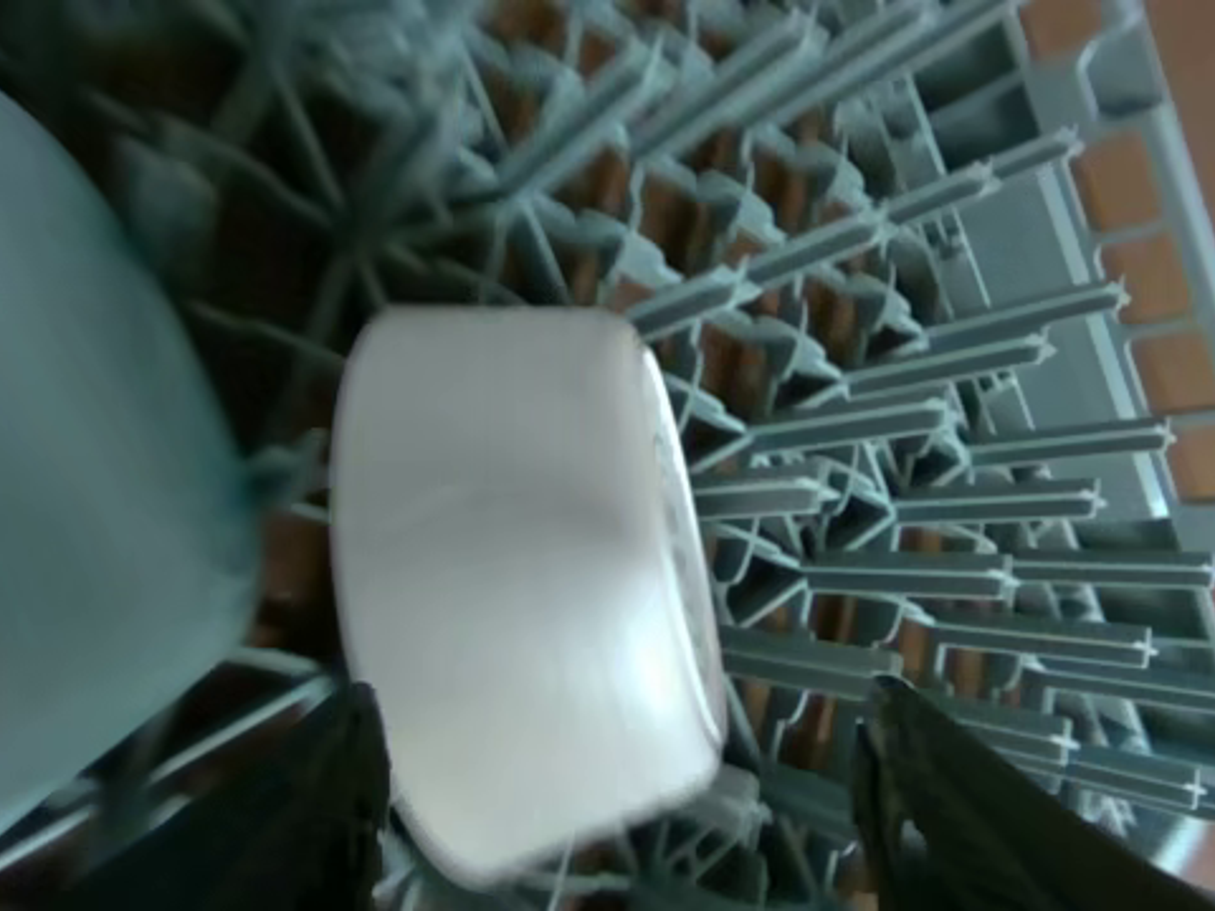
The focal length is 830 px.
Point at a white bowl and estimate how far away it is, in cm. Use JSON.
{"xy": [527, 583], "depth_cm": 12.9}
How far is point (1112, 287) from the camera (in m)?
0.27
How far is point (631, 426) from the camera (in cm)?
14.2
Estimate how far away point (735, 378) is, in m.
0.29
